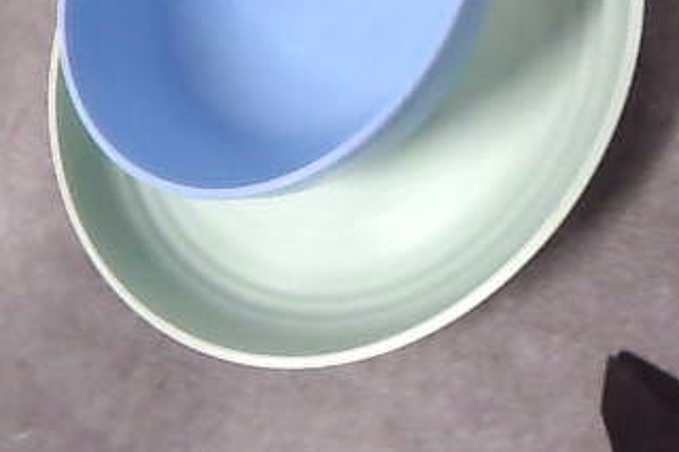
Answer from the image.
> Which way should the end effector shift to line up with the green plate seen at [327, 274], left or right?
Right.
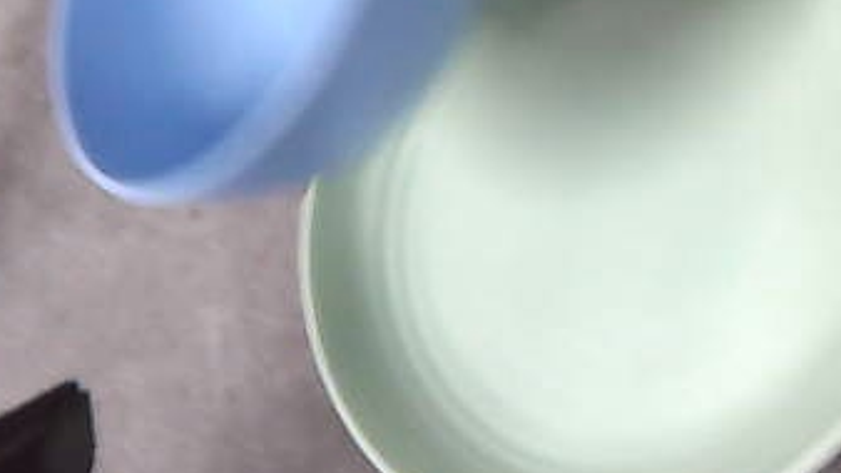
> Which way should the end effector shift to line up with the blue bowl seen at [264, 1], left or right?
Left.
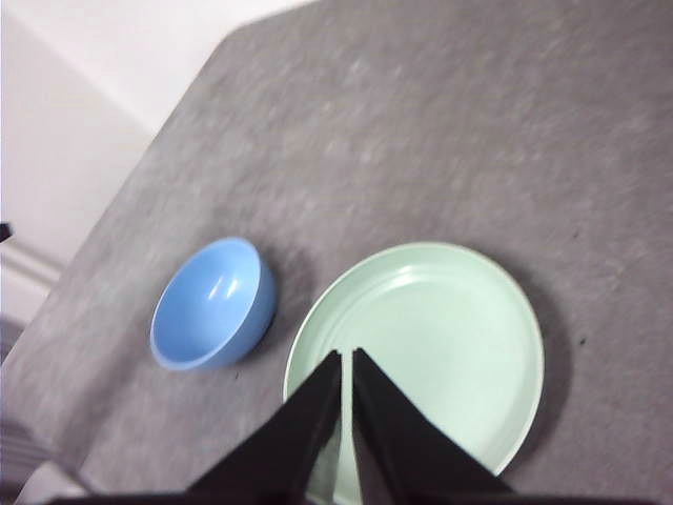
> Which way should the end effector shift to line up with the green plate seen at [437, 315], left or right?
Right.
